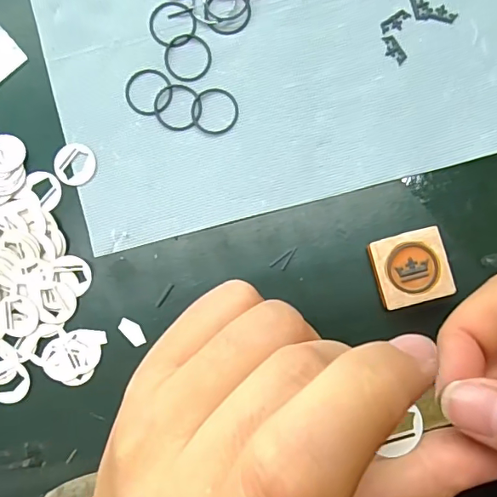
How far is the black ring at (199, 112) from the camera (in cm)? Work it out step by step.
Opposite edges: (190, 111), (239, 111)
Real span ≈ 2.1 cm
Apparent span = 239 - 190 = 49 px
Focal length ≈ 490 px
Depth = focal length · real span / apparent span = 490 · 2.1 / 49 = 21.0 cm
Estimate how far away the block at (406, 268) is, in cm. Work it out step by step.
Opposite edges: (375, 279), (447, 258)
Real span ≈ 3.2 cm
Apparent span = √((447 - 375)² + (279 - 258)²) = 75 px
Depth = focal length · real span / apparent span = 490 · 3.2 / 75 = 20.9 cm
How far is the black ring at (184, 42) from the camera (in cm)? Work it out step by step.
Opposite edges: (187, 33), (187, 82)
Real span ≈ 2.1 cm
Apparent span = 82 - 33 = 49 px
Depth = focal length · real span / apparent span = 490 · 2.1 / 49 = 21.0 cm
